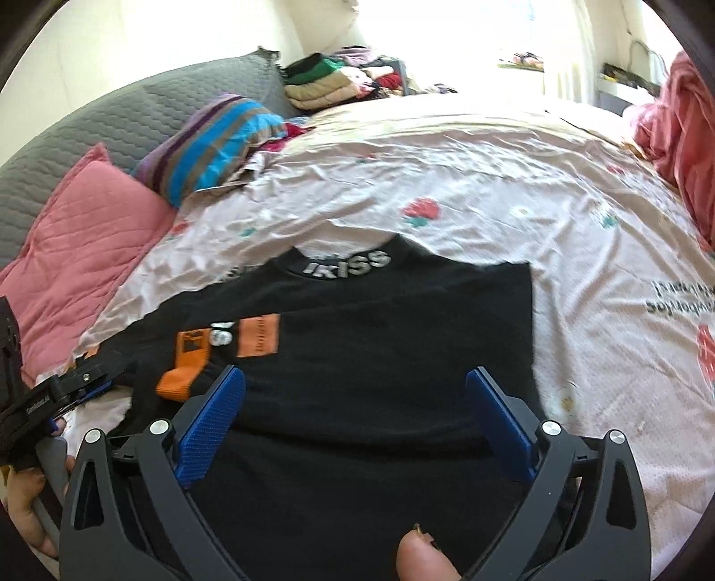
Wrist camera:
Operator: distance from camera to the spot at (548, 384)? No need to be exact.
Robot: About 7 in
Operator: Kindly provide the distance between the spot at (548, 384) and the spot at (472, 363). No need to be exact.
Robot: About 3 in
Operator: Which one's nearer, the spot at (413, 454) or the spot at (351, 67)?
Robot: The spot at (413, 454)
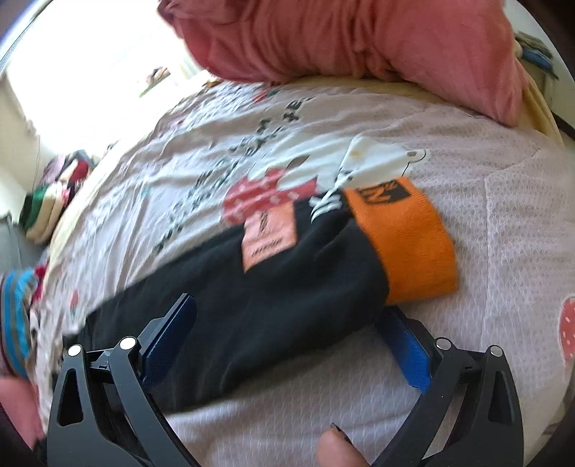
Operator: distance from camera to the spot at (364, 105)? No need to be exact.
Robot: About 8 in
Operator: Kindly provide the distance between the spot at (244, 356) and the spot at (278, 189). No need to be exact.
Robot: About 5 in
Operator: Which one's nearer, the spot at (348, 60) or the spot at (200, 77)?
Robot: The spot at (348, 60)
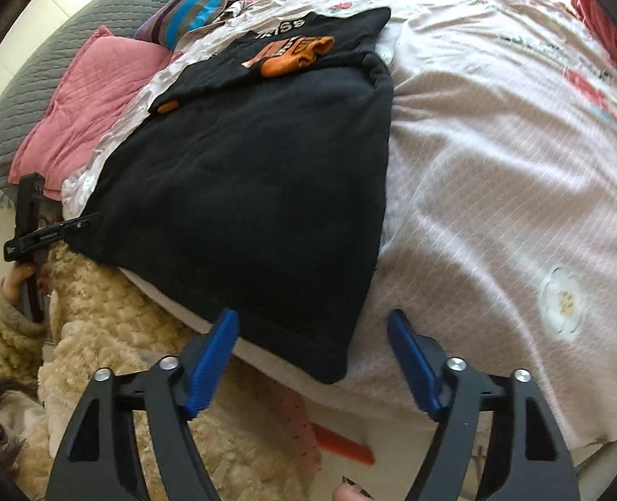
Operator: distance from camera to the spot at (228, 140)? No need to be exact.
Robot: About 8 in
Operator: Kindly provide the distance between the spot at (443, 153) and the spot at (466, 313). No need to be exact.
Robot: About 3 in
Operator: Which one's nearer, the spot at (443, 153) or the spot at (522, 246)?
Robot: The spot at (522, 246)
